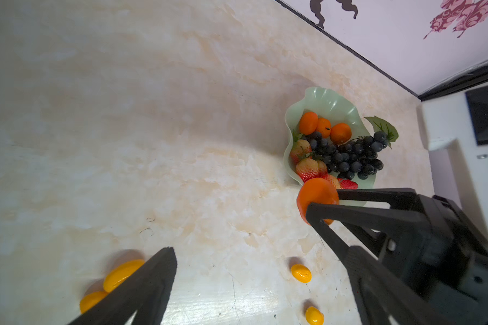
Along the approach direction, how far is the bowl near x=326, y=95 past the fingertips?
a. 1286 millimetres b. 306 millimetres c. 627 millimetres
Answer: b.
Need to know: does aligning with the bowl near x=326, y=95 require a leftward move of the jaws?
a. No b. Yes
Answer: a.
